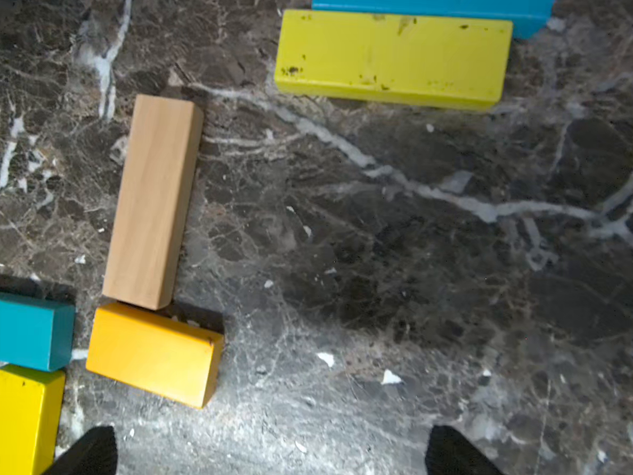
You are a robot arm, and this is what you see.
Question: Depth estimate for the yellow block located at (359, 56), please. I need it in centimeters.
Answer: 14.9

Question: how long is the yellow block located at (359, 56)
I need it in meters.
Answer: 0.089

